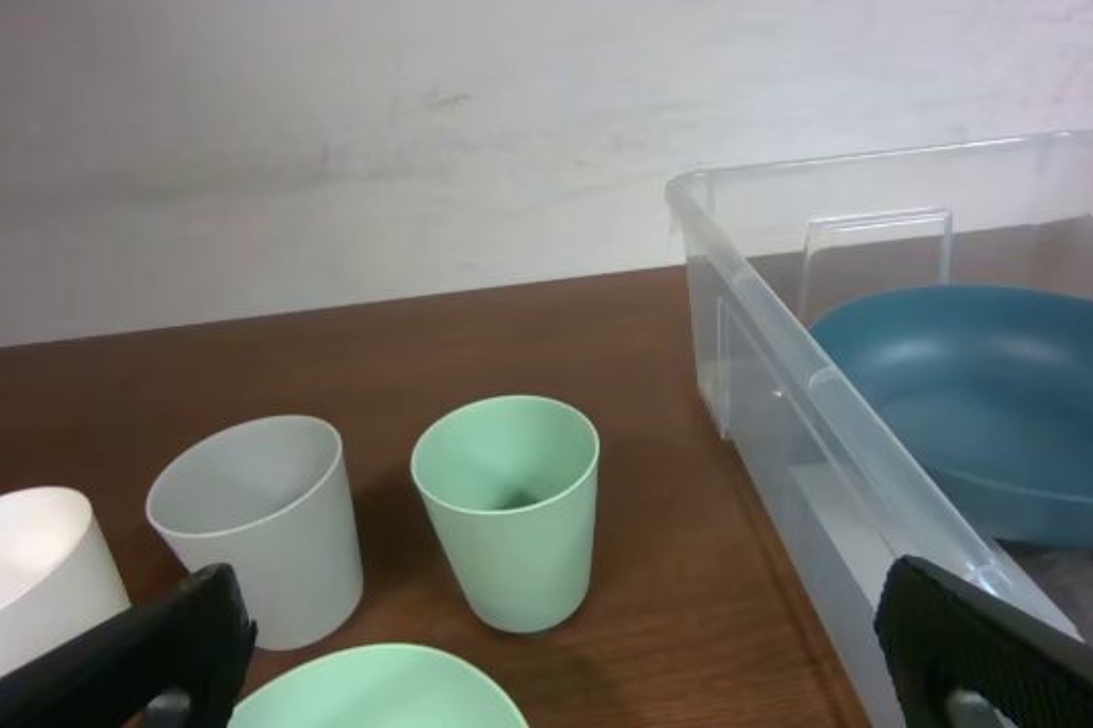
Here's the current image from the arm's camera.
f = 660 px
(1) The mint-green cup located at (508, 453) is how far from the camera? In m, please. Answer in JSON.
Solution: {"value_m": 0.315}
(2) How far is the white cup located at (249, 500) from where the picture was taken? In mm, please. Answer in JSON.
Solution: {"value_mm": 311}
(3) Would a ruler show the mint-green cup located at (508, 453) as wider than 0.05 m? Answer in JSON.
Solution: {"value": true}
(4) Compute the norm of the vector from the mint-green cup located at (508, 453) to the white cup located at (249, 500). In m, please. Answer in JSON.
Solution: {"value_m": 0.124}
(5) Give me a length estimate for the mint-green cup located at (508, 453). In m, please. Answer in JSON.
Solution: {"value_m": 0.100}
